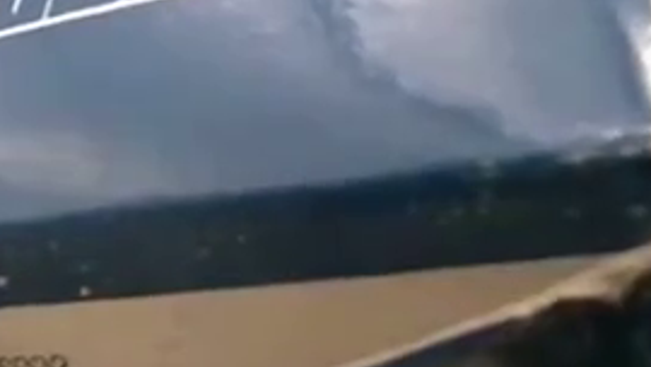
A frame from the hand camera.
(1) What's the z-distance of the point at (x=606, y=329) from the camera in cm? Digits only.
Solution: 5.0
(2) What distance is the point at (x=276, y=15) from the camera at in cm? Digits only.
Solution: 5.8
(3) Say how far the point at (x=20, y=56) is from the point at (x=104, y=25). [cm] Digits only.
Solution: 0.7
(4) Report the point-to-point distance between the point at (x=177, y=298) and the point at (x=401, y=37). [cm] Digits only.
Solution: 2.4
